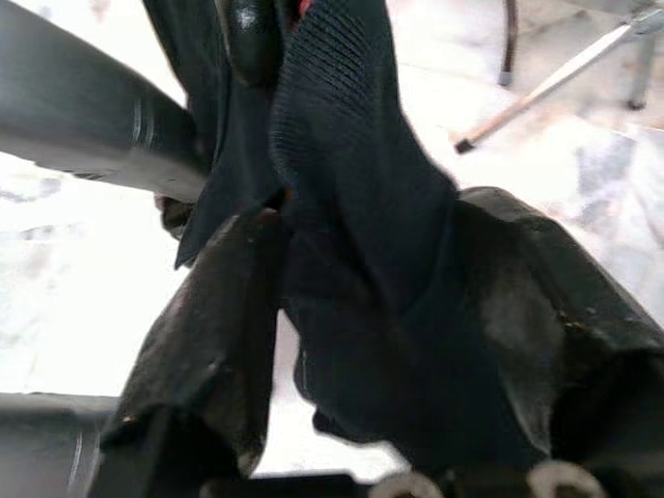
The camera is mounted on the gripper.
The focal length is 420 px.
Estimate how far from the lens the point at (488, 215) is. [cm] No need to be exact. 8 cm
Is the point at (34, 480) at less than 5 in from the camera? nope
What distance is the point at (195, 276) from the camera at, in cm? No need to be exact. 7 cm
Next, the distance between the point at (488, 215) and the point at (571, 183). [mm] 1006 mm
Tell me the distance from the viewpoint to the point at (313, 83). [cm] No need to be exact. 7 cm
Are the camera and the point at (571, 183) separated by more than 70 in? nope
